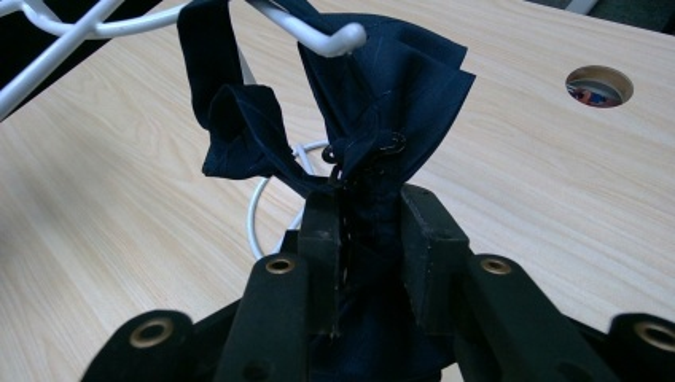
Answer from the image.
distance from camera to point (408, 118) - 9.9 cm
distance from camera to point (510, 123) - 29.3 cm
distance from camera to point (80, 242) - 32.2 cm
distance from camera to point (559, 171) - 26.5 cm
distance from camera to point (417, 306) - 8.2 cm
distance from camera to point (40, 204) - 35.7 cm
